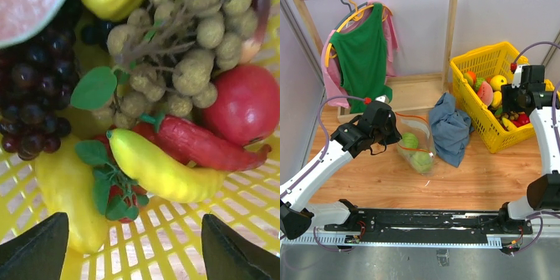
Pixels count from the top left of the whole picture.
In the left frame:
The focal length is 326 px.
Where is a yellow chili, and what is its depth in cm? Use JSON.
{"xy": [163, 169], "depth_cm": 25.4}
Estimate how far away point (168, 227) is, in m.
0.303
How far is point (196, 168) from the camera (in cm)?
30.5
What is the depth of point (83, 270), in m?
0.287
